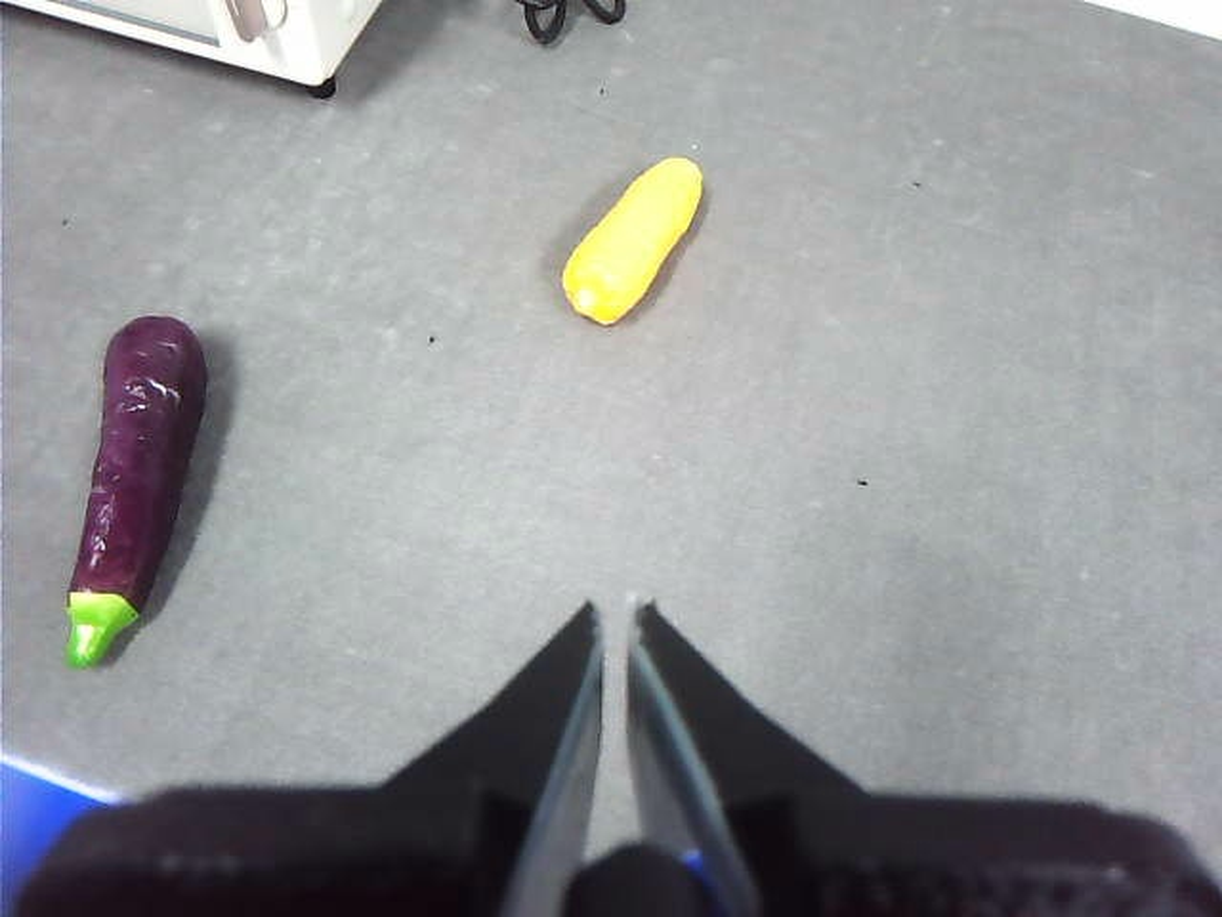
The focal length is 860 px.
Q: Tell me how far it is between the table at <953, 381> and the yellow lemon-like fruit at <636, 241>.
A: ~204 mm
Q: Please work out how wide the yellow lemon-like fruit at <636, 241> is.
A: ~43 mm
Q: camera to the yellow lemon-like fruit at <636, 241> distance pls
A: ~478 mm
